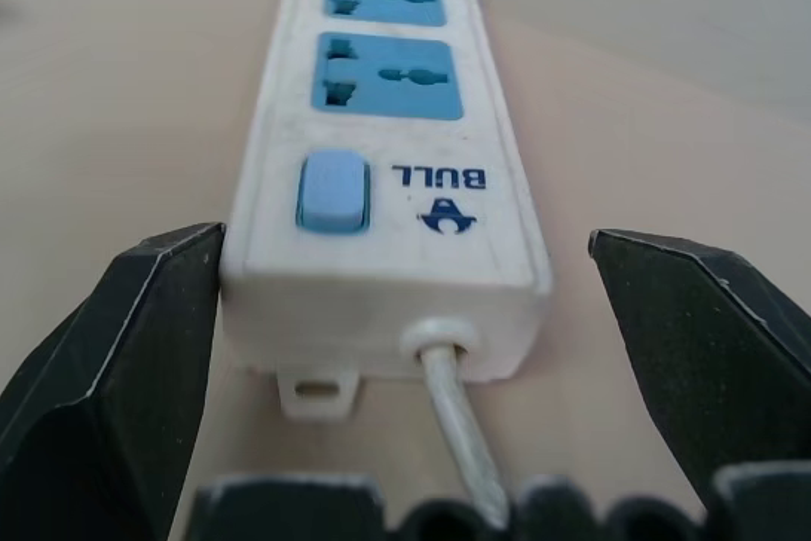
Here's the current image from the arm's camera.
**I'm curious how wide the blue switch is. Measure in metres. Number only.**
0.012

